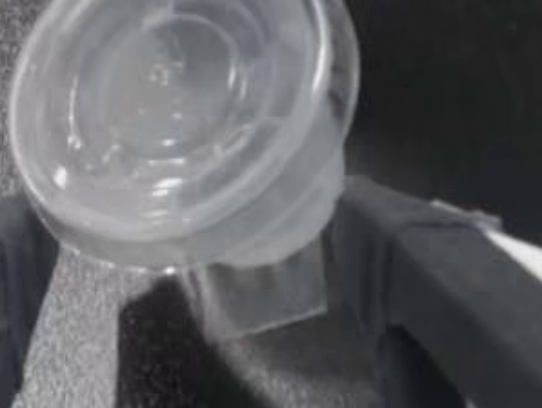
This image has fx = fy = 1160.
Can you tell how far pixel column 390, row 2 is from the camera?
(a) 3.1 inches
(b) 1.5 inches
(c) 6.4 inches
-> c
What is the depth value of pixel column 486, row 148?
(a) 8.6 inches
(b) 12.7 inches
(c) 5.9 inches
-> c
For this image, determine the depth of pixel column 95, row 325.
(a) 11.6 inches
(b) 6.3 inches
-> b
What's the range from the camera to pixel column 370, row 117?
(a) 1.8 inches
(b) 1.0 inches
(c) 6.2 inches
(d) 3.4 inches
-> c
